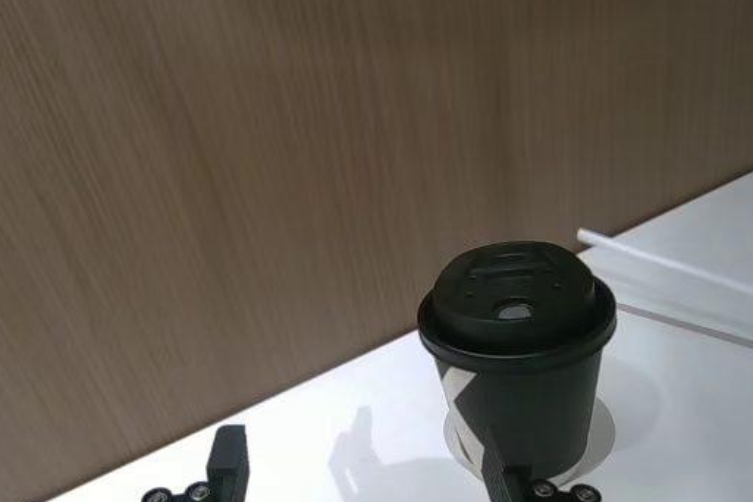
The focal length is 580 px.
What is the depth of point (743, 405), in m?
0.31
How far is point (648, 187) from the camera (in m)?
0.51
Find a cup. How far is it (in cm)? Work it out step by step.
Pixel: (517, 320)
Endpoints: (420, 331), (597, 375)
Size in the image = √((597 − 420)² + (375 − 331)²) = 182 px
True size ≈ 7.8 cm
Depth = focal length × true size ÷ size in the image = 580 × 7.8 ÷ 182 = 24.9 cm
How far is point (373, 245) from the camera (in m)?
0.40
